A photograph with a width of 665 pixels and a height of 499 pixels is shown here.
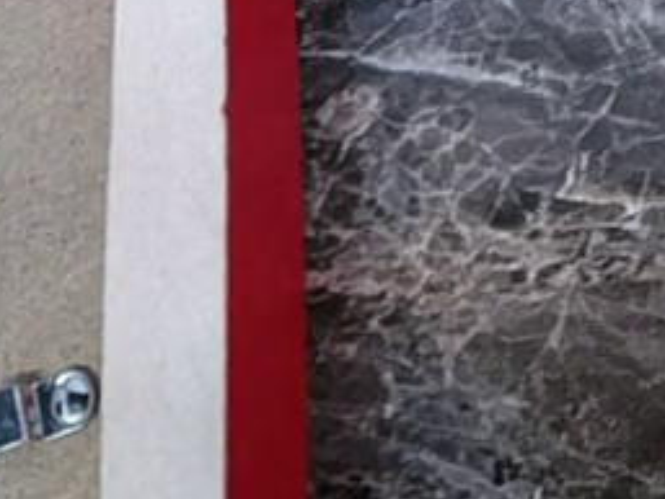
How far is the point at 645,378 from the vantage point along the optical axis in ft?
0.30

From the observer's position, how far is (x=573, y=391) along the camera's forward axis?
93mm

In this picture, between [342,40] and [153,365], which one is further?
[342,40]

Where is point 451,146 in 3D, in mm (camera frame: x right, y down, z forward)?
(14, -13, 106)

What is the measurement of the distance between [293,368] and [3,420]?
41 millimetres

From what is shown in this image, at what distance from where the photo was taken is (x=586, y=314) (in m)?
0.10

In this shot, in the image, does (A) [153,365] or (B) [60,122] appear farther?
(B) [60,122]

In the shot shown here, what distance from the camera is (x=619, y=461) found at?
89 millimetres

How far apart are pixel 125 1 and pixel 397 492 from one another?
67 millimetres

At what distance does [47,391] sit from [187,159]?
0.04m

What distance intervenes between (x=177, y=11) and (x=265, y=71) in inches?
0.50

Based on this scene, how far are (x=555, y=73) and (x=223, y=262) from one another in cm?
4.6

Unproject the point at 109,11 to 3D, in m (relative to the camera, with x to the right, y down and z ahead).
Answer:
(-0.031, -0.035, 0.122)

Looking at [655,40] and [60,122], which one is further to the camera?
[60,122]

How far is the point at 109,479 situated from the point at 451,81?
0.204ft

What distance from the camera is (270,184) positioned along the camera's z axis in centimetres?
10.1

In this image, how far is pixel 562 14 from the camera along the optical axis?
105 mm

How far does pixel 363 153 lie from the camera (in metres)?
0.11

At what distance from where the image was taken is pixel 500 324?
9.9cm

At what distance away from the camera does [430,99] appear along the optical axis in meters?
0.11

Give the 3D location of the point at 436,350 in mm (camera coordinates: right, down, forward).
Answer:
(12, 11, 101)
